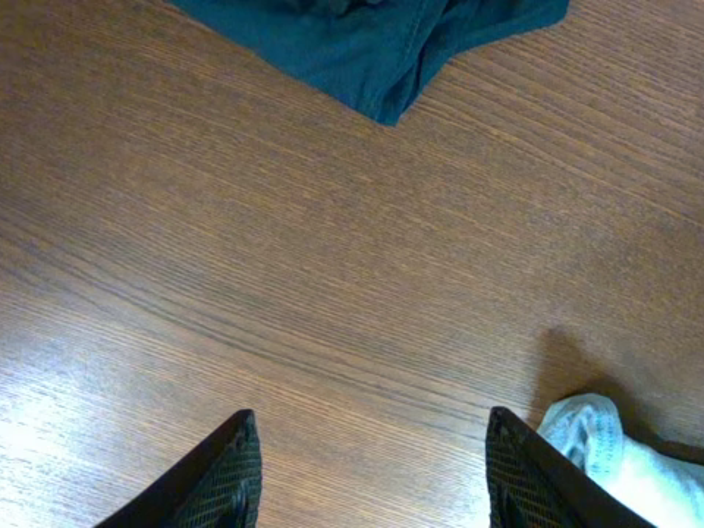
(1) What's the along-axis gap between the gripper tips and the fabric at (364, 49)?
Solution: 16.5cm
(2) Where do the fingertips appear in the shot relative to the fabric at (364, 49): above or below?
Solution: below
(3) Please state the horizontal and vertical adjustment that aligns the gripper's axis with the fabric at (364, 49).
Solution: 0.6cm to the left, 6.5cm up
